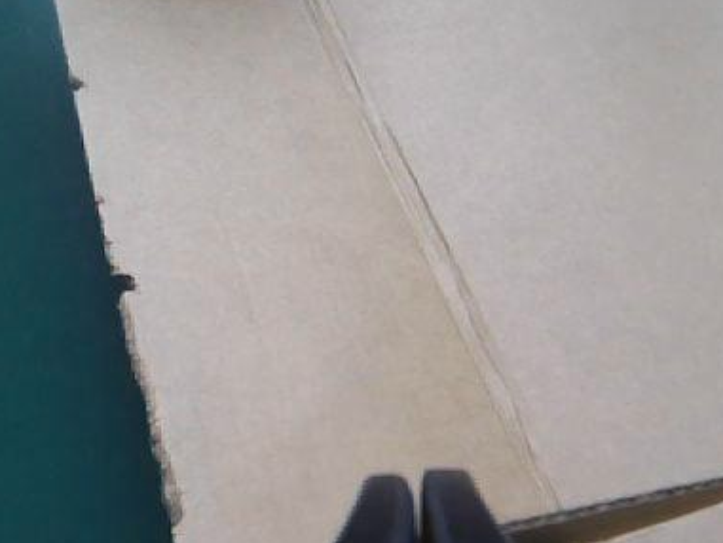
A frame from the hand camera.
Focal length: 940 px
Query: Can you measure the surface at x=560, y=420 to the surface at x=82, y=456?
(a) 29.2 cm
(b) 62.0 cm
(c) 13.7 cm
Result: (c) 13.7 cm
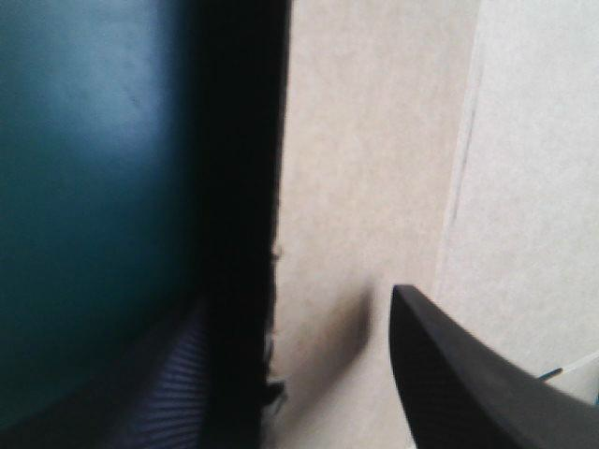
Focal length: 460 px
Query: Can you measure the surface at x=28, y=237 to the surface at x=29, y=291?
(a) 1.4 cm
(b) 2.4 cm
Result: (a) 1.4 cm
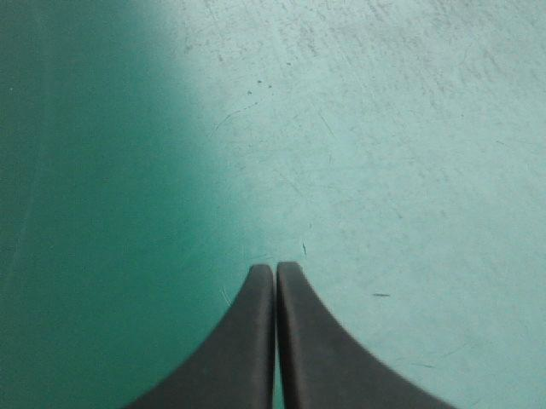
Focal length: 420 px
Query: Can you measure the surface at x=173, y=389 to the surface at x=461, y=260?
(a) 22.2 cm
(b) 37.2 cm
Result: (a) 22.2 cm
